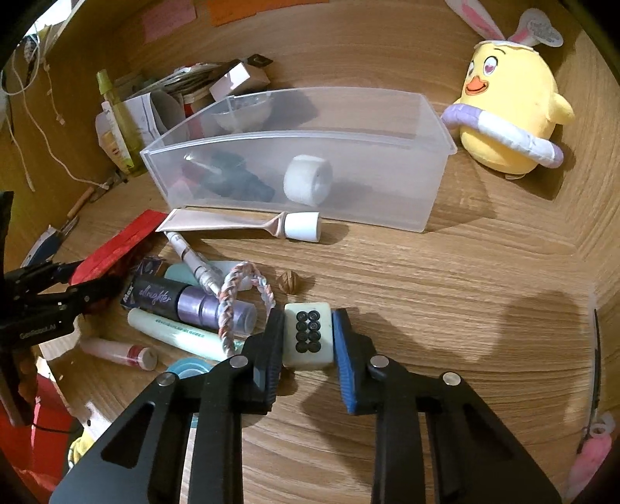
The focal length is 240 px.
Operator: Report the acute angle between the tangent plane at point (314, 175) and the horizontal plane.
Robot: 86°
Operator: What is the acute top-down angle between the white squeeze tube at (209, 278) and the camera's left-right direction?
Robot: 44°
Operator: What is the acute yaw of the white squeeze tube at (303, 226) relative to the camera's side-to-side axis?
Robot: 9°
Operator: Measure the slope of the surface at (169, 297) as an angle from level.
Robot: 9°
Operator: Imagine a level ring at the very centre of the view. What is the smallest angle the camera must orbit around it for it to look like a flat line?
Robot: 49°
